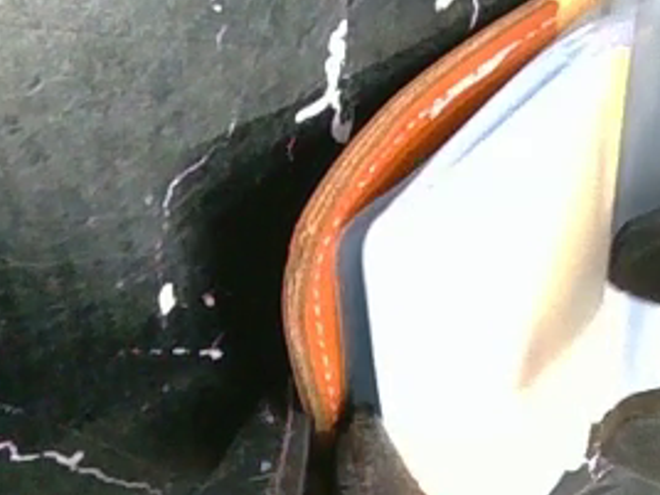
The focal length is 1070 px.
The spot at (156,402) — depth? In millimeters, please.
about 133 millimeters
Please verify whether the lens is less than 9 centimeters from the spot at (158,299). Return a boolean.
false
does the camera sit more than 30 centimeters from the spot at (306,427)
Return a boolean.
false
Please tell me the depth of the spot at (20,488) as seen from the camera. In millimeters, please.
about 124 millimeters
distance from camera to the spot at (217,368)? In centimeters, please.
about 13.7 centimeters
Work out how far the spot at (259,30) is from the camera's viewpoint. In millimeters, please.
about 116 millimeters
